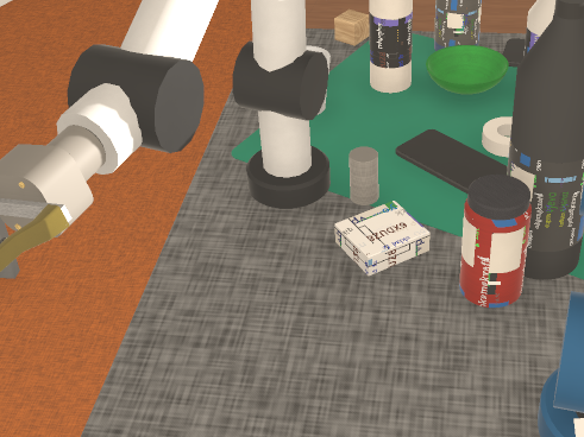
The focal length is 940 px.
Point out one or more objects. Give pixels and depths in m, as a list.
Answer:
- cube [351, 27]: 1.471 m
- box [382, 238]: 1.061 m
- jar [495, 240]: 0.937 m
- bowl [466, 68]: 1.394 m

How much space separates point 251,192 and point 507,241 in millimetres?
361

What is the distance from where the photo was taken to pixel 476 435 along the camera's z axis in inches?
34.19

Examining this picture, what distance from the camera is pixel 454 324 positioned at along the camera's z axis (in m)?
0.98

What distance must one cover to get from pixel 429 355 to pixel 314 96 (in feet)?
1.10

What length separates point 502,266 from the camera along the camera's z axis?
0.96 metres

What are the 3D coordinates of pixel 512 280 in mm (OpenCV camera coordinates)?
(228, 65, 974)

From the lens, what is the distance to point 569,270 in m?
1.03

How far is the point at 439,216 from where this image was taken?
44.47 inches

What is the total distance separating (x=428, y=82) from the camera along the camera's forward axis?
138.2cm

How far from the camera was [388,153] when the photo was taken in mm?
1243

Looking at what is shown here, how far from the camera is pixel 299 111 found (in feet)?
3.52

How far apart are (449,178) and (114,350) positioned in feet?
3.68

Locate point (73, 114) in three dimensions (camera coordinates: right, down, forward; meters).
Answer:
(-0.174, -0.083, 0.755)
